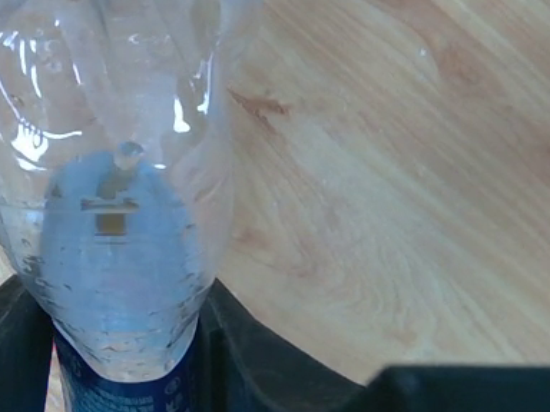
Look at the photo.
**Question:** Measure the point at 225,258 to the point at 380,35, straight line. I need it in cm.
**Answer:** 10.6

**Question:** Measure the point at 327,72 to the point at 262,275, straight line. I need it in cm.
**Answer:** 8.5

**Question:** Measure the point at 278,115 to the point at 222,341, straight line. I need it in cm.
**Answer:** 16.3

**Question:** Guess how far the point at 222,341 is from the lens. I need it in cm.
**Answer:** 9.6

**Question:** What's the distance to the point at 327,72 from the camera position, in cm?
**Answer:** 24.7

